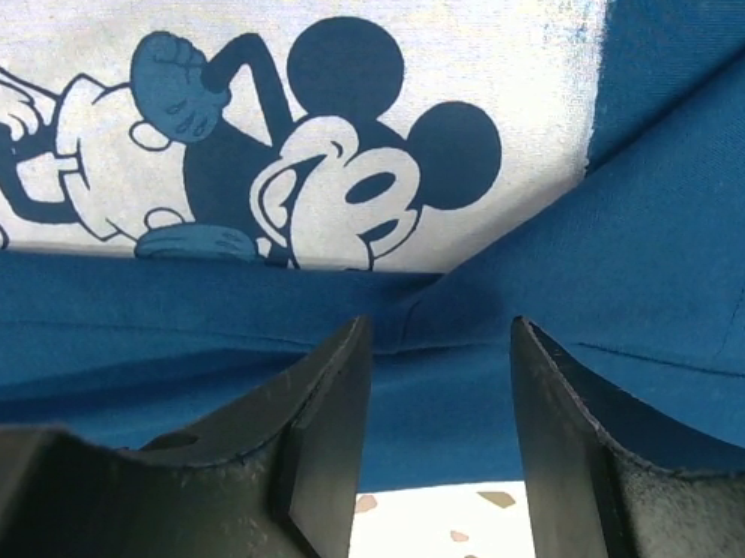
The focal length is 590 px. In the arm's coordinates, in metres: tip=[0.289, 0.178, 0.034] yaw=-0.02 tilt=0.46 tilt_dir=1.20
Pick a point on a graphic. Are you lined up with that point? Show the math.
Graphic: at (253, 150)
Where the gripper would land: (428, 298)
Gap right in the image ≈ -0.042 m
Gap up in the image ≈ 0.043 m
Image right, in the arm's axes = (cos(yaw), sin(yaw)) = (cos(-0.02), sin(-0.02)) = (1.000, -0.020)
Image up, in the arm's axes = (-sin(yaw), cos(yaw)) = (0.020, 1.000)
Move = gap right * image right + gap up * image up = -0.042 * (1.000, -0.020) + 0.043 * (0.020, 1.000) = (-0.041, 0.044) m
Target = tip + move = (0.289, 0.178) + (-0.041, 0.044) = (0.248, 0.222) m
Length of the move = sqrt((-0.041)^2 + 0.044^2) = 0.060 m
Lined up (within 0.02 m)? 0.060 >= 0.02, so no
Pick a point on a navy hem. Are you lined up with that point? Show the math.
Navy hem: at (733, 194)
Where the gripper would land: (428, 298)
Gap right in the image ≈ 0.089 m
Gap up in the image ≈ 0.026 m
Image right, in the arm's axes = (cos(yaw), sin(yaw)) = (cos(-0.02), sin(-0.02)) = (1.000, -0.020)
Image up, in the arm's axes = (-sin(yaw), cos(yaw)) = (0.020, 1.000)
Move = gap right * image right + gap up * image up = 0.089 * (1.000, -0.020) + 0.026 * (0.020, 1.000) = (0.090, 0.024) m
Target = tip + move = (0.289, 0.178) + (0.090, 0.024) = (0.379, 0.202) m
Length of the move = sqrt(0.090^2 + 0.024^2) = 0.093 m
Lined up (within 0.02 m)? 0.093 >= 0.02, so no
